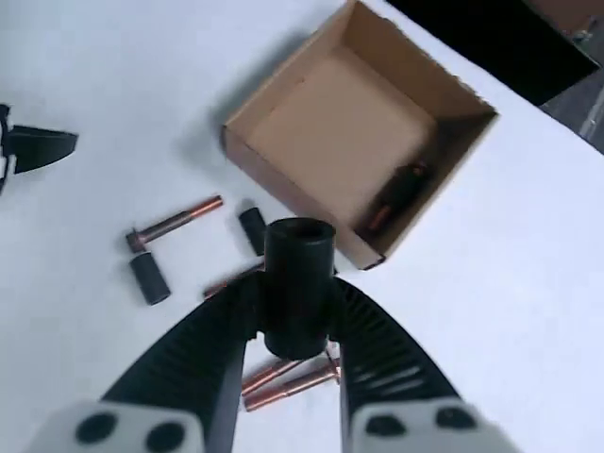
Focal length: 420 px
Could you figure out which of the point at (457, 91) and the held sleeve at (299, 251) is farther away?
point at (457, 91)
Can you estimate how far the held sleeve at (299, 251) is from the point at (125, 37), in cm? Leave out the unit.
29.8
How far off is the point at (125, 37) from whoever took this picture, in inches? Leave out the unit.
13.0
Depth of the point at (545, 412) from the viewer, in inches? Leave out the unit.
12.7
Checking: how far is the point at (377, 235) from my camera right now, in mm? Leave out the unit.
329
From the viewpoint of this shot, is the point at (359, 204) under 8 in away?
No.
